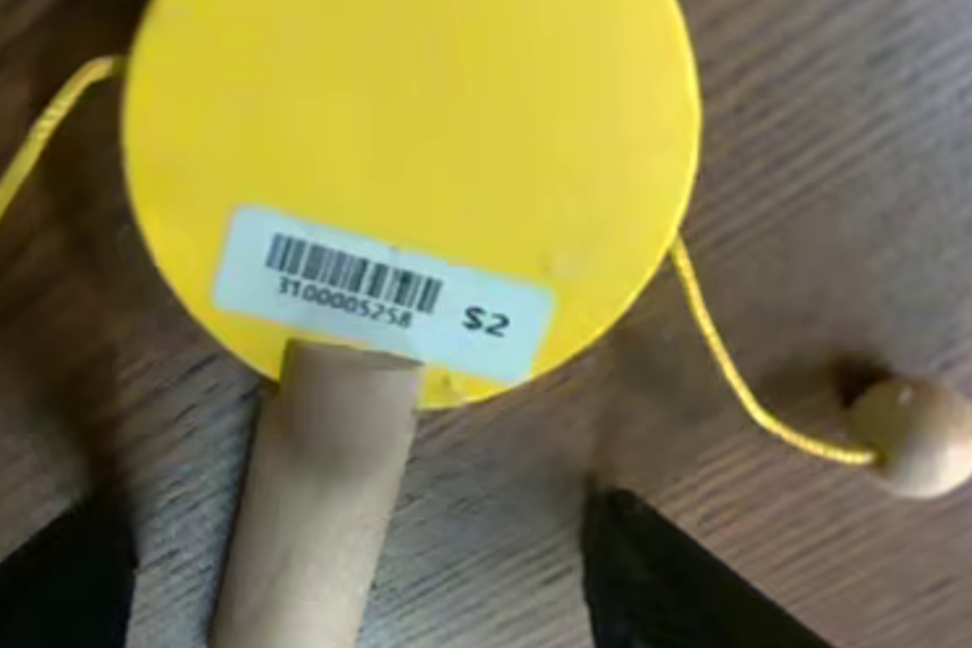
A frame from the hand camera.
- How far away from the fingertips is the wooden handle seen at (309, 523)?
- Roughly 1.5 cm.
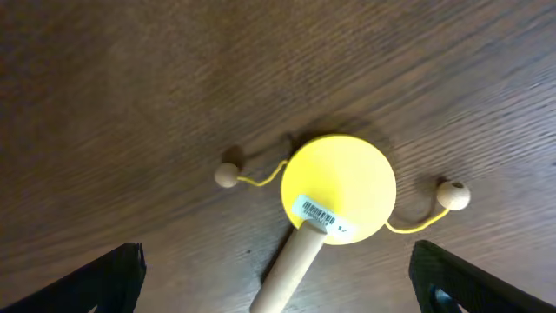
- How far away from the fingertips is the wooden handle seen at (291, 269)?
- Roughly 4.1 cm.
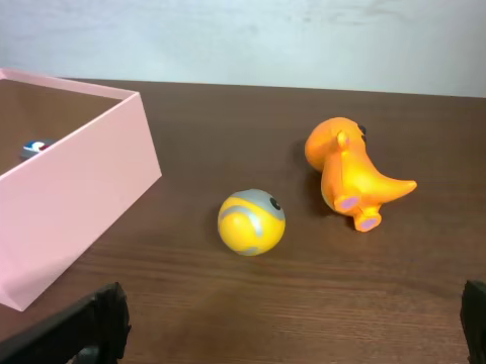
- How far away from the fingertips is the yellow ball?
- Roughly 18.5 cm.
